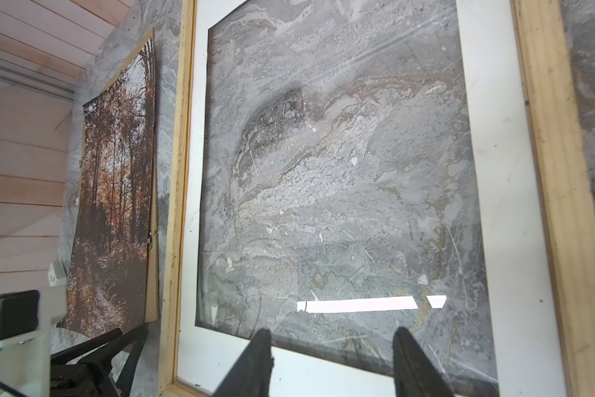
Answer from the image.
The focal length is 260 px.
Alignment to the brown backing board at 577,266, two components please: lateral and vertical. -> Move 10.4cm to the right and 1.3cm up to align with the brown backing board at 577,266.
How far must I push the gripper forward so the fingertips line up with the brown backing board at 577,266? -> The brown backing board at 577,266 is 2.2cm ahead.
